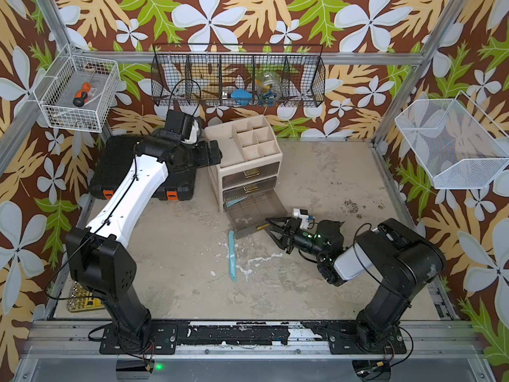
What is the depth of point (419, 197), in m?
1.003
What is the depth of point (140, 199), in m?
0.506
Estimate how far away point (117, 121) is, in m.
1.188
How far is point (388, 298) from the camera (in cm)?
56.7
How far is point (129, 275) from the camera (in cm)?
50.2
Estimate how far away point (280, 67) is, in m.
0.964
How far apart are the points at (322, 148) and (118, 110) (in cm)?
87.7
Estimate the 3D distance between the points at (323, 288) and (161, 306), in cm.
48.8
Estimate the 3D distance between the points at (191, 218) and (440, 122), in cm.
87.6
